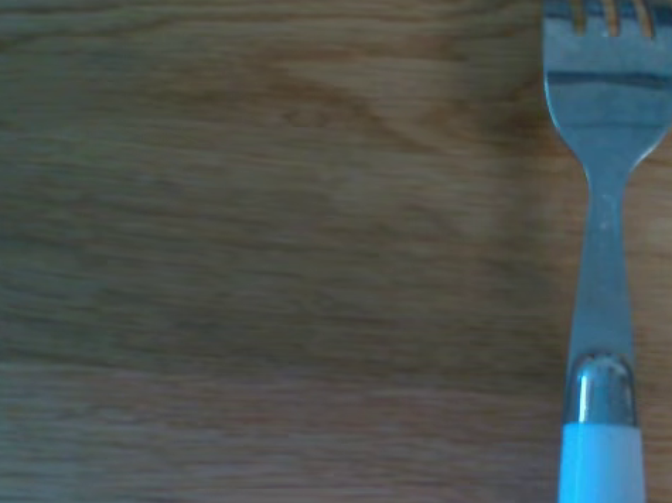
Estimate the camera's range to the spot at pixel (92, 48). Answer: About 19.2 cm
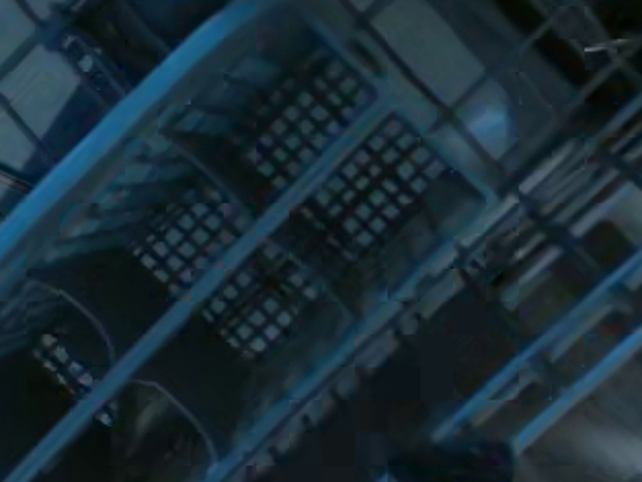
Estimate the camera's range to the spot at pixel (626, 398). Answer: About 116.4 cm
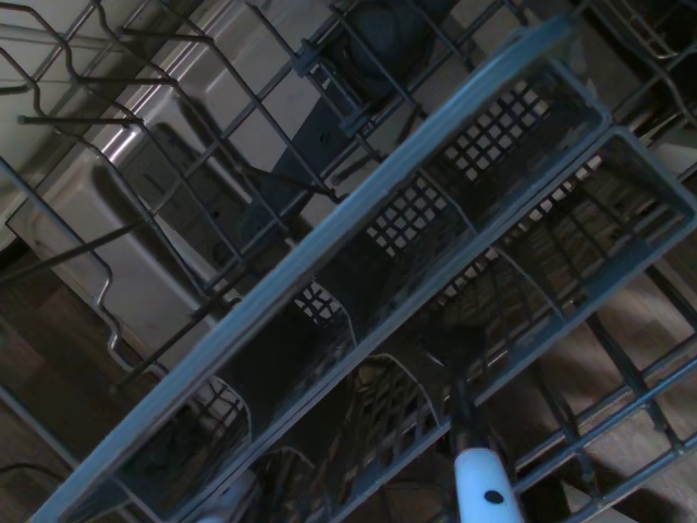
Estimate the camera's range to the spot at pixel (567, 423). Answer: About 25.2 cm
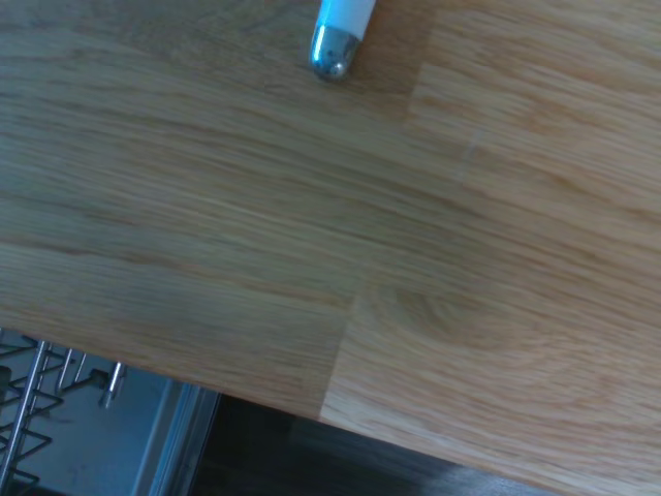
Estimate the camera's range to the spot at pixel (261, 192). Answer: About 26.2 cm
